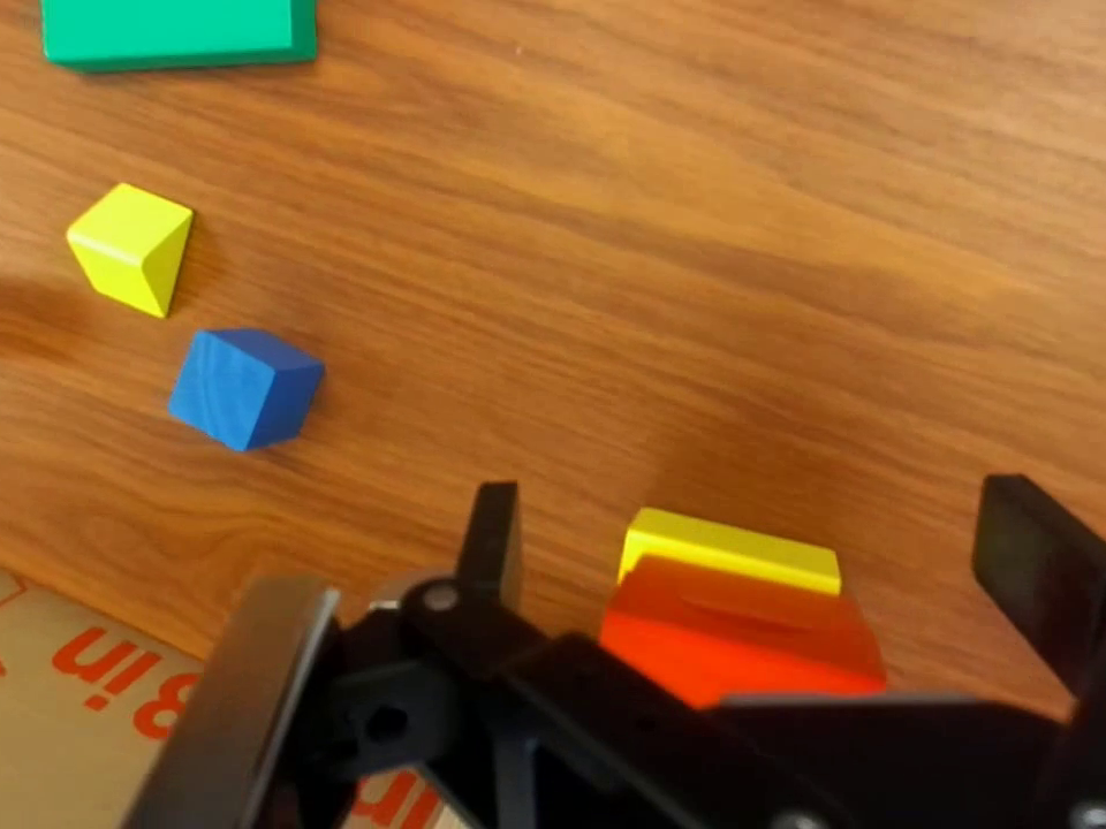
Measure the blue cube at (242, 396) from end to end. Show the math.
Physical span ≈ 3.9 cm
Edge pixels: (223, 443), (268, 333)
Apparent span = √((268 − 223)² + (443 − 333)²) = 119 px
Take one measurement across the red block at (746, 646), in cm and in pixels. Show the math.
Physical span ≈ 5.9 cm
Edge pixels: (605, 616), (885, 677)
Apparent span = √((885 − 605)² + (677 − 616)²) = 287 px
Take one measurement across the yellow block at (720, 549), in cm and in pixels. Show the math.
Physical span ≈ 6.3 cm
Edge pixels: (624, 543), (836, 558)
Apparent span = √((836 − 624)² + (558 − 543)²) = 213 px
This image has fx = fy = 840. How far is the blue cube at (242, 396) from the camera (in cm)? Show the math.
Distance from the camera = focal length × physical span ÷ apparent span = 840 × 3.9 ÷ 119 = 27.5 cm
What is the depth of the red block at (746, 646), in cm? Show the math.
Distance from the camera = focal length × physical span ÷ apparent span = 840 × 5.9 ÷ 287 = 17.3 cm
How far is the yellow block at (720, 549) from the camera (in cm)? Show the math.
Distance from the camera = focal length × physical span ÷ apparent span = 840 × 6.3 ÷ 213 = 24.8 cm
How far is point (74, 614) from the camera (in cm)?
34.0
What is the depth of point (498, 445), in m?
0.28
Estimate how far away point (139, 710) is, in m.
0.31
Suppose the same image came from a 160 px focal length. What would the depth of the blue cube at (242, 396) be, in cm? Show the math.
Distance from the camera = focal length × physical span ÷ apparent span = 160 × 3.9 ÷ 119 = 5.2 cm
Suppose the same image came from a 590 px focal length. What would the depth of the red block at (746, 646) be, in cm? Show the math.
Distance from the camera = focal length × physical span ÷ apparent span = 590 × 5.9 ÷ 287 = 12.1 cm
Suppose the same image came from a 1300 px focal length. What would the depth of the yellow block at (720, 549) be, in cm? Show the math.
Distance from the camera = focal length × physical span ÷ apparent span = 1300 × 6.3 ÷ 213 = 38.5 cm
